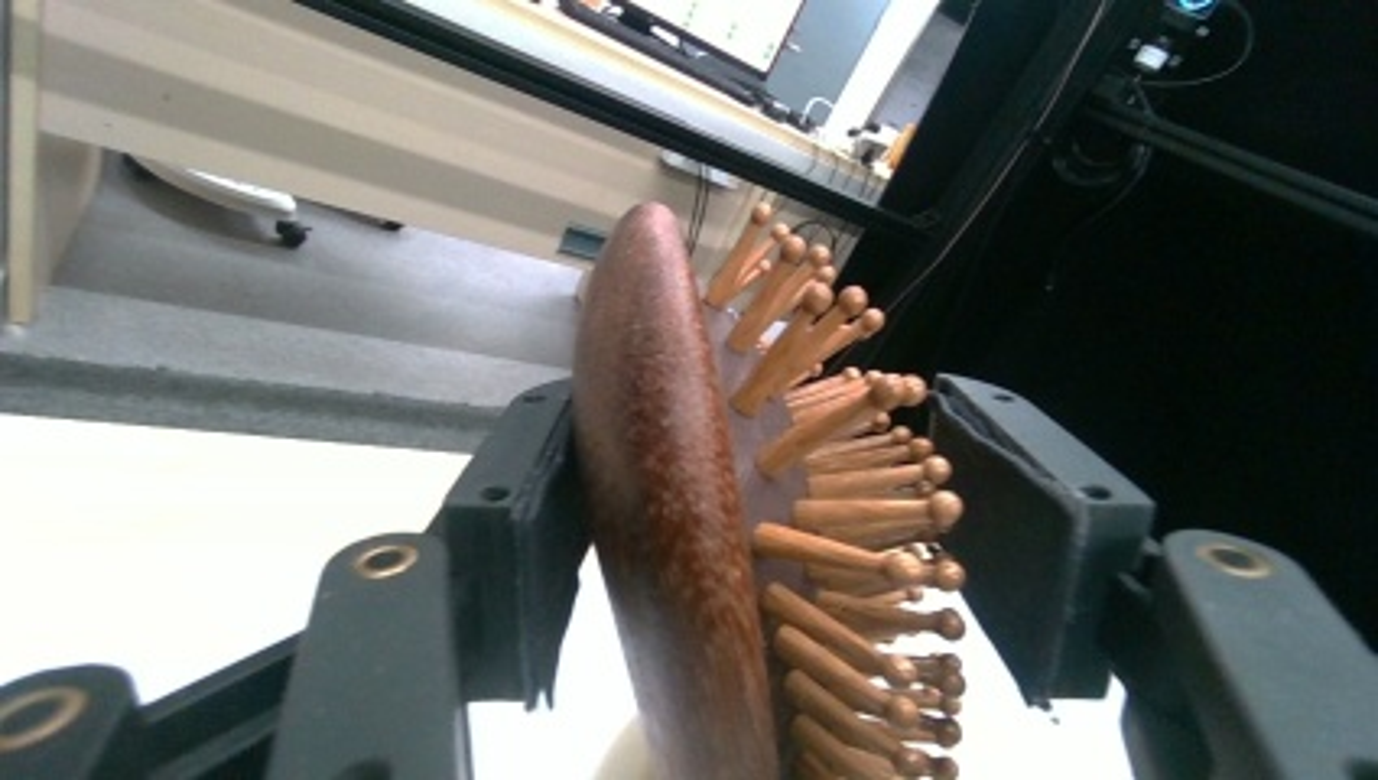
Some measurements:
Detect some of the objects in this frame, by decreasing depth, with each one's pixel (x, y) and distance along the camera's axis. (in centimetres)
black keyboard: [739, 86], 151.5 cm
beige desk: [294, 99], 106.2 cm

